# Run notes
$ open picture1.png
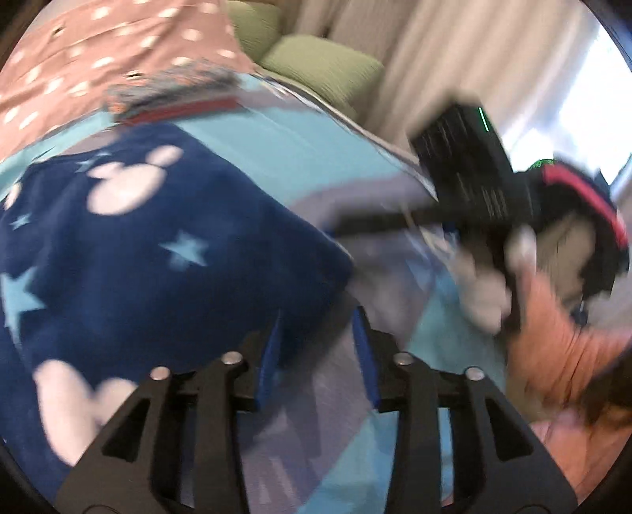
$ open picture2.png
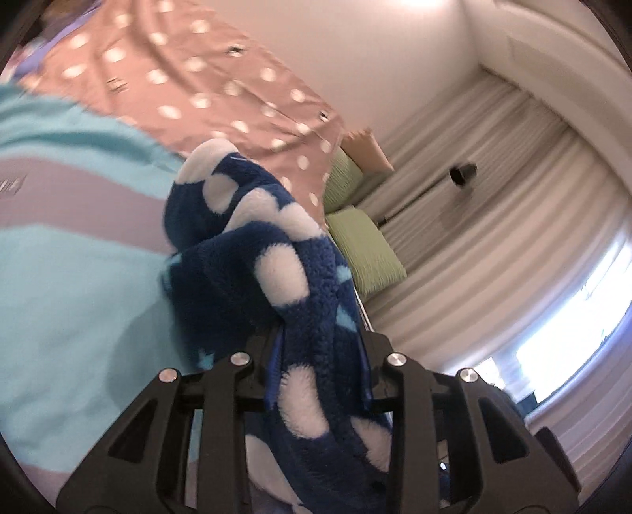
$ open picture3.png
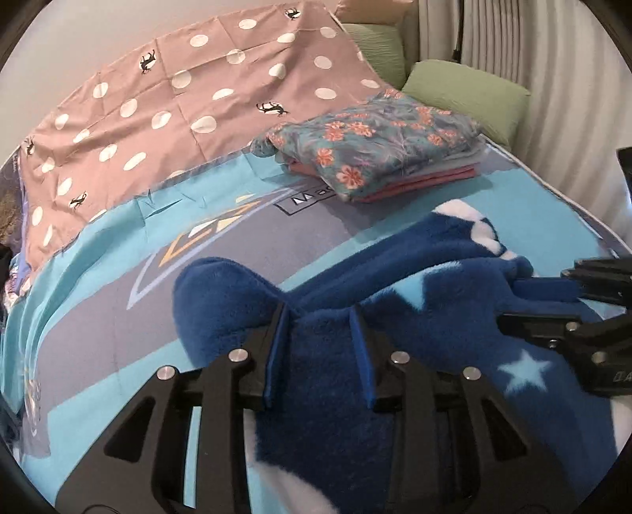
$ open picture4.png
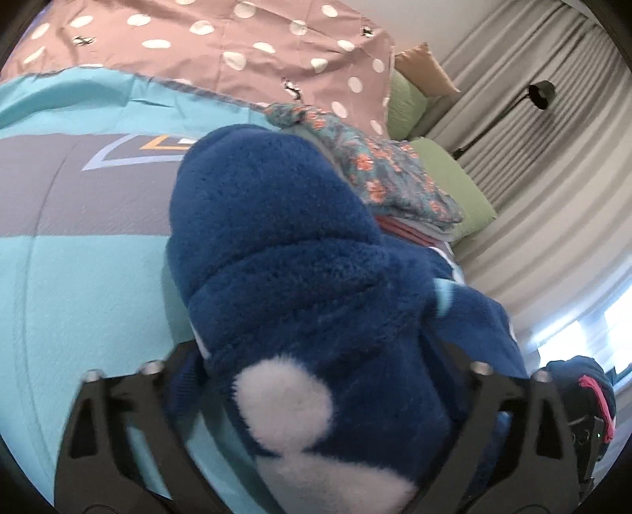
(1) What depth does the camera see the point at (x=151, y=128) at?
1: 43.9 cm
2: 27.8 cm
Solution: 2
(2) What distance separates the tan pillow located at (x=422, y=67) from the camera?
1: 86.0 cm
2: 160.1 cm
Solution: 1
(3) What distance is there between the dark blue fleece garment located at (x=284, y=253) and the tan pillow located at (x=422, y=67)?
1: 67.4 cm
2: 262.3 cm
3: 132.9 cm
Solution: 3
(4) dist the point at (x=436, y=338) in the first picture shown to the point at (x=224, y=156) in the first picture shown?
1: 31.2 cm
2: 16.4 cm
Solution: 1
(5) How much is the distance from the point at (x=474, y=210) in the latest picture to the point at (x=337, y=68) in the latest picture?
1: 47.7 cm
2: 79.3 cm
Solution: 2
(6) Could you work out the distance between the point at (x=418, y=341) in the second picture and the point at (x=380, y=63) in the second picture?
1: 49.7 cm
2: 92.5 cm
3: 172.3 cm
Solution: 3
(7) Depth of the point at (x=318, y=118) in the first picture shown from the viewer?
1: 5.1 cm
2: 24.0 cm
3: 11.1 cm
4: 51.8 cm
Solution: 4
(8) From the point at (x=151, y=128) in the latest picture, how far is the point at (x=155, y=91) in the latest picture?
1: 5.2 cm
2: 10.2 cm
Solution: 2
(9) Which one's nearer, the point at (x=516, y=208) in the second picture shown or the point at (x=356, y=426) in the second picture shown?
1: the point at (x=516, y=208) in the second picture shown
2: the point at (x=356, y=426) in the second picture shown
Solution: 2
